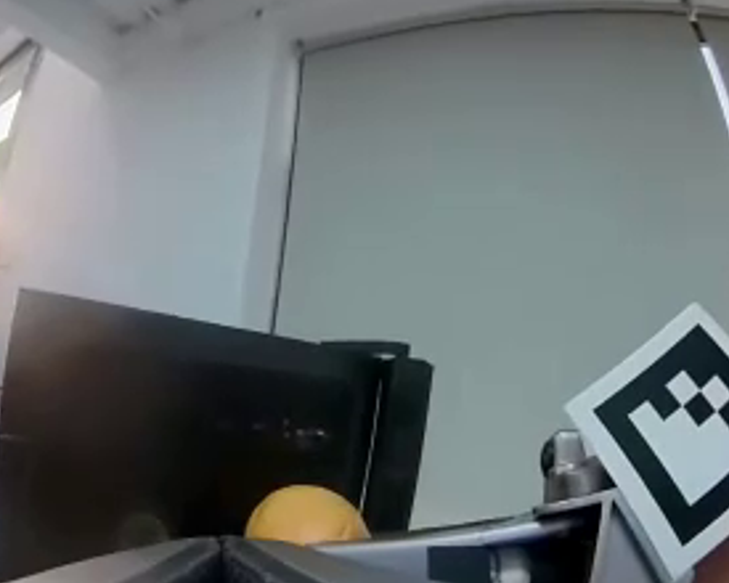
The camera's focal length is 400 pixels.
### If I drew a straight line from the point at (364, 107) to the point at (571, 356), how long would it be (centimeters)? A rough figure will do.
132

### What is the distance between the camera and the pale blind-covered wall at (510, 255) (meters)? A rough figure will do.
1.55

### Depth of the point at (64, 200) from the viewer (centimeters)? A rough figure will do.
203

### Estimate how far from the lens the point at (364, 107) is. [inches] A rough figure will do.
73

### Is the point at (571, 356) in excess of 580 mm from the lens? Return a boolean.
True

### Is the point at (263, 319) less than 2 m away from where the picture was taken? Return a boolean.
True

